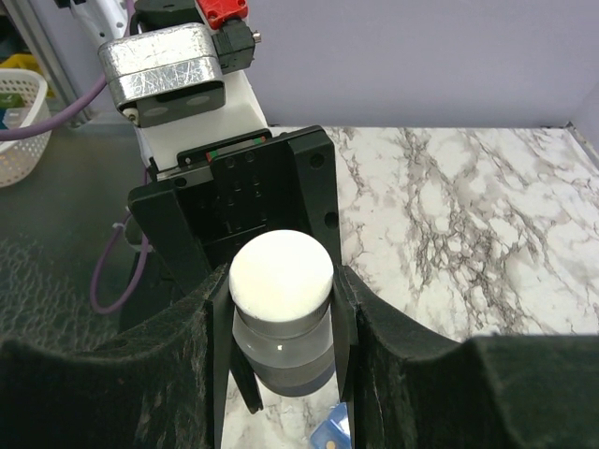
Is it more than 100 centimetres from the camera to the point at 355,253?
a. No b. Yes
a
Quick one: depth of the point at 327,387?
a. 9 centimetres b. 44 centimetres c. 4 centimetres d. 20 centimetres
b
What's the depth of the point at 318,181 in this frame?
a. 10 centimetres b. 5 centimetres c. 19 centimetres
c
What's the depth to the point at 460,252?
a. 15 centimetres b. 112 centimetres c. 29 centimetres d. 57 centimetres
d
